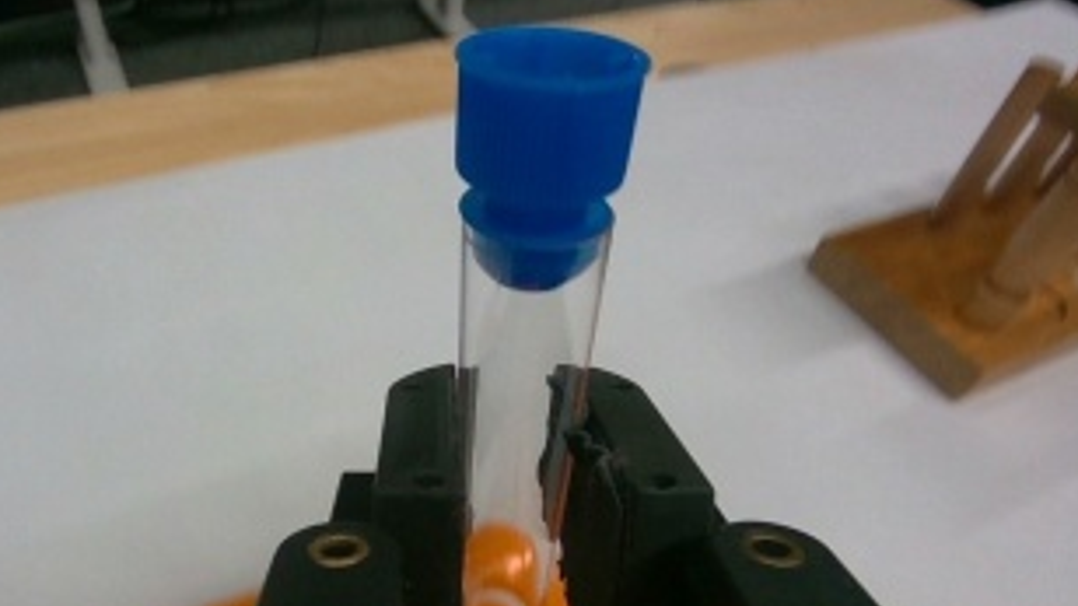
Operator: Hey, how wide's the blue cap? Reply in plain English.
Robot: The real width of the blue cap is roughly 13 millimetres.
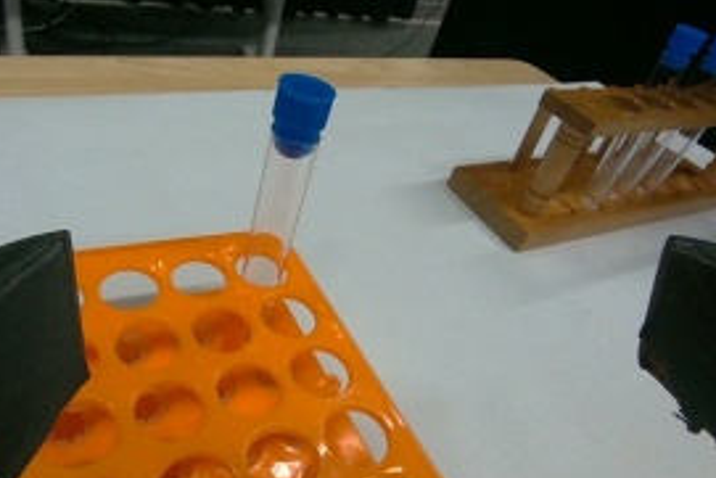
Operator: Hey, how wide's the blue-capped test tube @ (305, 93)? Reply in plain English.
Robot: The real width of the blue-capped test tube @ (305, 93) is roughly 14 millimetres.
